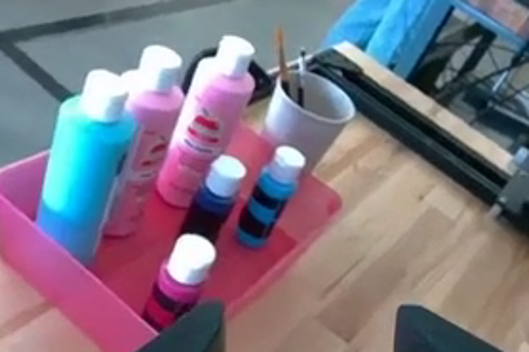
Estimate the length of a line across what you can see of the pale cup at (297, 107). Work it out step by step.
Actual size ≈ 7.3 cm
Opposite edges: (274, 91), (336, 135)
Size in pixels = √((336 − 274)² + (135 − 91)²) = 76 px
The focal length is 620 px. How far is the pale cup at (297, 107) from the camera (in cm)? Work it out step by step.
Distance from the camera = focal length × actual size / size in pixels = 620 × 7.3 / 76 = 59.6 cm
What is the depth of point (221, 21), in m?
2.942
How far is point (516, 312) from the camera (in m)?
0.661
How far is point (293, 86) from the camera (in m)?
0.617
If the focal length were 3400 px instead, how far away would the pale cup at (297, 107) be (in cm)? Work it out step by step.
Distance from the camera = focal length × actual size / size in pixels = 3400 × 7.3 / 76 = 326.6 cm
